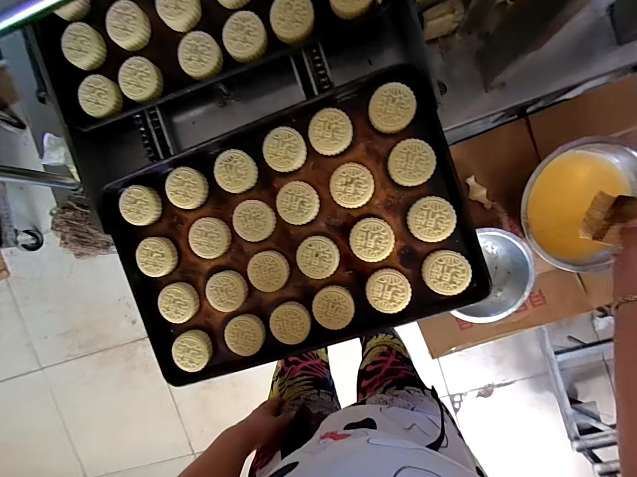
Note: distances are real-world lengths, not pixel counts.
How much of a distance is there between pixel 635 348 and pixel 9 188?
194.9cm

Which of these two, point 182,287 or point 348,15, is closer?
point 348,15

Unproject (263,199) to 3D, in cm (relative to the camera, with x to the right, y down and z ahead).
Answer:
(-9.8, -6.9, 51.7)

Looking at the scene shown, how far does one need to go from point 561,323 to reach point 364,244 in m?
1.139

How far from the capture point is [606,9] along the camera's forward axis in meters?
0.451

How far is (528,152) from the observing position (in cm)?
59.1

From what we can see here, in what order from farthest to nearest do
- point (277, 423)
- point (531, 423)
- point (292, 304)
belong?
point (531, 423)
point (277, 423)
point (292, 304)

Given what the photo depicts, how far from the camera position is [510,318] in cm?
60.9

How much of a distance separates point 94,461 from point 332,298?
185.0cm

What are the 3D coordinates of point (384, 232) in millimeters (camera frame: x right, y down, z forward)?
(108, -10, 472)

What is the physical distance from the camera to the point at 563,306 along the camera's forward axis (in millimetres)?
595

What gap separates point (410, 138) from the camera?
46.2 centimetres

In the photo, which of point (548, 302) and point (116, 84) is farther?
point (548, 302)

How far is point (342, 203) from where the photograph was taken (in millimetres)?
483

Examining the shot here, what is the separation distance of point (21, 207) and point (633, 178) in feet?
6.633

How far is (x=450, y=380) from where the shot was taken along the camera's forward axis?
3.965ft

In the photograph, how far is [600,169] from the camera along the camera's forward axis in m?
0.544

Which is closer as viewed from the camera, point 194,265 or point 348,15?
point 348,15

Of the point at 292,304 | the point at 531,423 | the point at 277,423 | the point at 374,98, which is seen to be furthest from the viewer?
the point at 531,423

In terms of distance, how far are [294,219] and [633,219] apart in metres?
0.482

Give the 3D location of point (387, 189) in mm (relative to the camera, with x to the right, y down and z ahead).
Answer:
(116, -84, 490)

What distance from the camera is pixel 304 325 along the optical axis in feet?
1.658

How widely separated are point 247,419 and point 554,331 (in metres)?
1.223
